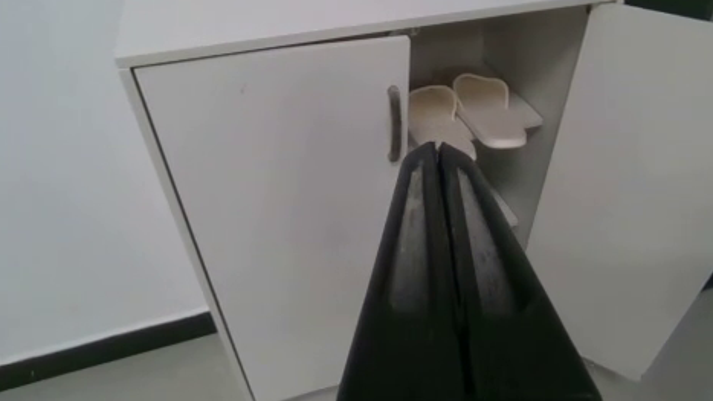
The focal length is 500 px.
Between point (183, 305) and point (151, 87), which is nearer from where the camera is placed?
point (151, 87)

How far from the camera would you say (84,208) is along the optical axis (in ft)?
2.754

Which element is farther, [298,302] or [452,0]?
[298,302]

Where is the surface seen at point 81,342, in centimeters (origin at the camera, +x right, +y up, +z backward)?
(-53.6, -27.8, -103.2)

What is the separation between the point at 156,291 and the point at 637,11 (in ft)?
3.052

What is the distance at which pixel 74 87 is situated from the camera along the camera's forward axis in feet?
2.333

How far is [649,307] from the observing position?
75.2cm

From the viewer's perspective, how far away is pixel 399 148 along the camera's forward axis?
1.749ft

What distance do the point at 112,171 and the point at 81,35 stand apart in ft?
0.719

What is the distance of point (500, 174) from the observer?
0.848m

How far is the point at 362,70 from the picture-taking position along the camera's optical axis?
1.540 ft

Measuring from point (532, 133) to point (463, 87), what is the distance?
12.9cm

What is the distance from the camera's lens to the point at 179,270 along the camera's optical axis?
978 mm

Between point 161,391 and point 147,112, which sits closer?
point 147,112

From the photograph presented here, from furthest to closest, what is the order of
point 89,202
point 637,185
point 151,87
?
point 89,202 → point 637,185 → point 151,87

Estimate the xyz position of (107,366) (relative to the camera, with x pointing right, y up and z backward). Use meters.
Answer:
(-0.504, -0.338, -1.069)

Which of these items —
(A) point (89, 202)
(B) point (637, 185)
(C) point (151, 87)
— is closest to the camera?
(C) point (151, 87)

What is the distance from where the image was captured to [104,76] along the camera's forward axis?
2.331 feet

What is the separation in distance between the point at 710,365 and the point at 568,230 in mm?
617

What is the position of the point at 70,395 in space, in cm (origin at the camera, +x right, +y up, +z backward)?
(-55.5, -38.2, -103.3)

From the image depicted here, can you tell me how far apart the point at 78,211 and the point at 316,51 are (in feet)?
1.934

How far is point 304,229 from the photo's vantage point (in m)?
0.584

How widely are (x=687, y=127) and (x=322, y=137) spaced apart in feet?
1.409
